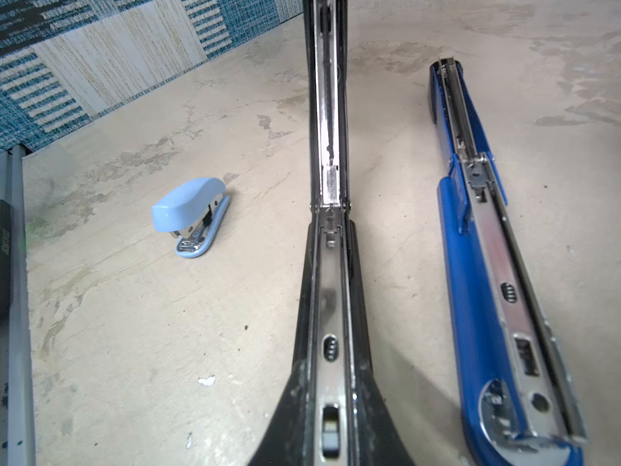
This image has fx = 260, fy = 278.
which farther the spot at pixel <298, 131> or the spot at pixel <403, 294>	spot at pixel <298, 131>
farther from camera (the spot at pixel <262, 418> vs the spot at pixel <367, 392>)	spot at pixel <262, 418>
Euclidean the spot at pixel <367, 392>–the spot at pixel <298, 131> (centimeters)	25.2
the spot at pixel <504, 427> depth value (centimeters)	9.1
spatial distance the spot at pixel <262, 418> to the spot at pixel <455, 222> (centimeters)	14.0
